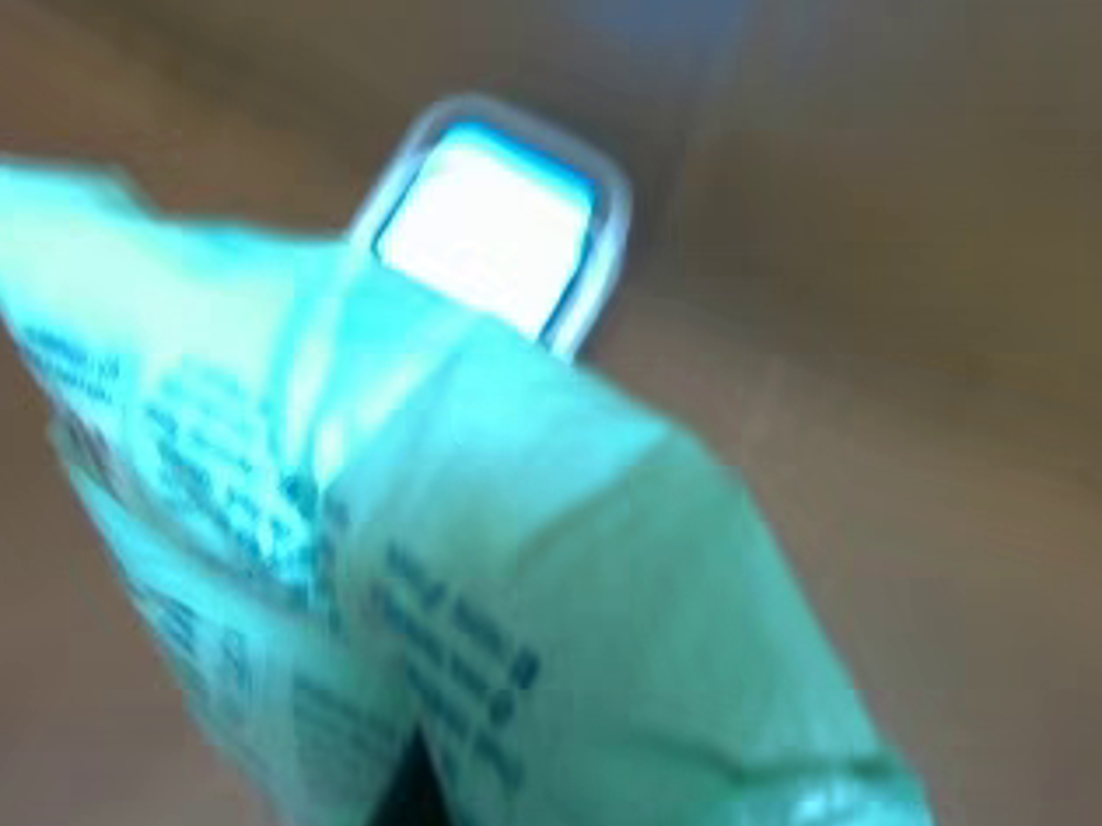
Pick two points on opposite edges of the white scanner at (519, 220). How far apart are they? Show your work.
Physical size ~ 9.0 cm
Edges: (395, 158), (620, 271)
Size in pixels = sqrt((620 - 395)**2 + (271 - 158)**2) = 252 px
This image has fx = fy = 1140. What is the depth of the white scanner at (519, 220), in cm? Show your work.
Depth = focal length * physical size / size in pixels = 1140 * 9.0 / 252 = 40.7 cm
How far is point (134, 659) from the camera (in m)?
0.393
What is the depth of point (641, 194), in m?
0.503
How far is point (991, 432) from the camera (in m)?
0.472
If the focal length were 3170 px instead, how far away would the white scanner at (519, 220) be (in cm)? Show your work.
Depth = focal length * physical size / size in pixels = 3170 * 9.0 / 252 = 113.2 cm
